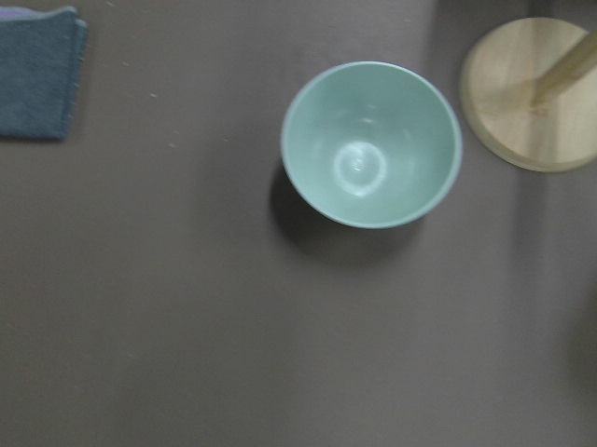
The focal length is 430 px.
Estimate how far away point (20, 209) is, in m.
0.363
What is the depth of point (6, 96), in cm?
37.4
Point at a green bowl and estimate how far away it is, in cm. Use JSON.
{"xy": [371, 142], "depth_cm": 37.5}
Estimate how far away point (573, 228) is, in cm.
37.3
